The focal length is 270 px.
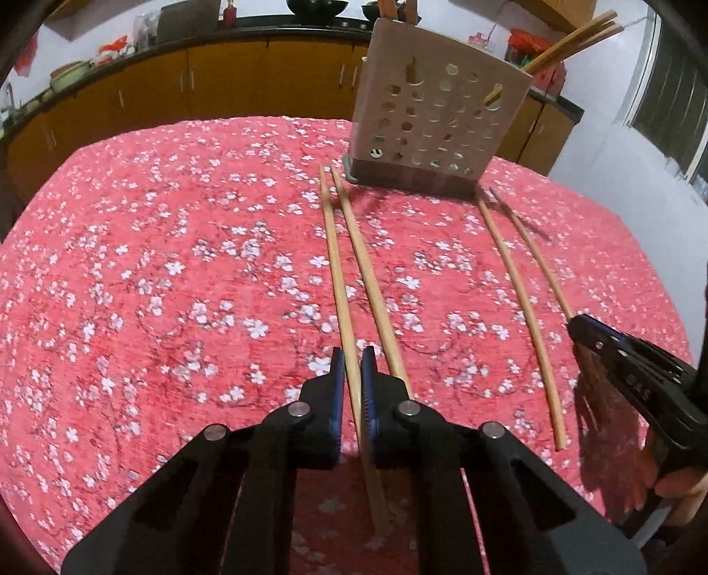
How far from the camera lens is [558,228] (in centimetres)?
26.8

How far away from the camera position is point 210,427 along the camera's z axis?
2.58 inches

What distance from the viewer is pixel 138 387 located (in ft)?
0.321

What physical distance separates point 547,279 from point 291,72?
1280 millimetres

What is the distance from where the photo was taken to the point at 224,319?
13.1cm

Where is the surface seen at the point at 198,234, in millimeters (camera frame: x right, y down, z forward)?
(-105, -36, 161)

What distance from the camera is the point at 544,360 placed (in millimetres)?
145

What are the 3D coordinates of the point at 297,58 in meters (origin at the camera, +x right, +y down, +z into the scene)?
(-0.245, -1.008, 0.866)

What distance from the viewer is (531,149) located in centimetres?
134.4

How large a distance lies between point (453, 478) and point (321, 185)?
21.4 centimetres

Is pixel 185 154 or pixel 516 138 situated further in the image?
pixel 516 138

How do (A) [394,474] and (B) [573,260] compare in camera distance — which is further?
(B) [573,260]

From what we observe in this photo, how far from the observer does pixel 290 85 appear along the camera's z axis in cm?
97.7

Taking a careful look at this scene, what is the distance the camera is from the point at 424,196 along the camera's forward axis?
0.767 ft

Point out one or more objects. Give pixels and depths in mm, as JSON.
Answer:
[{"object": "perforated holder", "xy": [437, 128], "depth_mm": 184}, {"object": "bench", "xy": [132, 274], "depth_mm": 133}]

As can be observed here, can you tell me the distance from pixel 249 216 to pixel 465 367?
170mm

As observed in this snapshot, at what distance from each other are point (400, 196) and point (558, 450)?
0.230 m

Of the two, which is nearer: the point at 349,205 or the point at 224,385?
the point at 224,385
